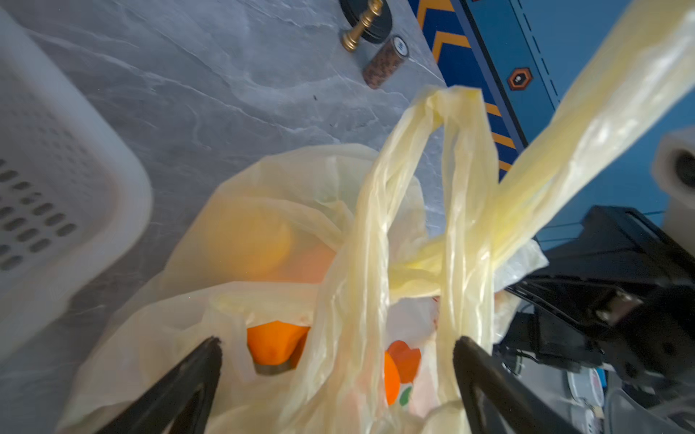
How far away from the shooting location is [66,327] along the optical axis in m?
0.177

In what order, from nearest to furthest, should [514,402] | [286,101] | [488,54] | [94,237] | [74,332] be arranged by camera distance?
1. [514,402]
2. [94,237]
3. [74,332]
4. [286,101]
5. [488,54]

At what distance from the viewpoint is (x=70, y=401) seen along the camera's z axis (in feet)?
0.542

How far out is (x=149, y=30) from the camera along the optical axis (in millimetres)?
244

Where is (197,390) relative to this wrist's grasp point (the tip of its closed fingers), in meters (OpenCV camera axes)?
(-0.047, 0.005, -0.015)

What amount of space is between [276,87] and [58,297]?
0.913 ft

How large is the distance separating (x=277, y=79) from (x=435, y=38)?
0.494 m

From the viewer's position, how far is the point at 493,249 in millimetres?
113

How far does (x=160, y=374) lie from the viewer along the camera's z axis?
164 mm

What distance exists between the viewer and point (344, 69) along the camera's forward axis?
1.269 ft

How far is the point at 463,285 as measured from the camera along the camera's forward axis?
0.111m

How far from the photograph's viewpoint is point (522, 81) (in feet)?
1.744

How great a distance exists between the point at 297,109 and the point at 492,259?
0.944 feet

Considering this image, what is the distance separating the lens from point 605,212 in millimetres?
186

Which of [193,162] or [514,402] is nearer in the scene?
[514,402]

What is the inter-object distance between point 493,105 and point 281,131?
547 mm

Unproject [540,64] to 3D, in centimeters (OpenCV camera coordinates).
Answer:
(41.4, -28.6, 50.0)

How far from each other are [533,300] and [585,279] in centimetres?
3.7

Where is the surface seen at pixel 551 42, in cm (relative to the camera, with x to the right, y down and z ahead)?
(41.5, -31.3, 47.6)

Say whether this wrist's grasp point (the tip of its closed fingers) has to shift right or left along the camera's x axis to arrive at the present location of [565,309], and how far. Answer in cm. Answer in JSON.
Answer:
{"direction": "right", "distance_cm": 17.1}

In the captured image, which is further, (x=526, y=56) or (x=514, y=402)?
(x=526, y=56)

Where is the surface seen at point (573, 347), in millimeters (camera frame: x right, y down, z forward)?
(354, 190, 368)

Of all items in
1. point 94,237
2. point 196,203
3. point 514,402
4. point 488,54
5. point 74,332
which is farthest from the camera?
point 488,54

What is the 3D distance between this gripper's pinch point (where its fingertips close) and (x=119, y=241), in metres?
0.124

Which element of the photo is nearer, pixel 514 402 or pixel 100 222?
pixel 514 402

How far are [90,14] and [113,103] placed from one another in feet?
0.265

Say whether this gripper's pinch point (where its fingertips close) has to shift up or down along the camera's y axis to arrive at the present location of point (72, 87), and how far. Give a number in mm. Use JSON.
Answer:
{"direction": "up", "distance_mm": 111}
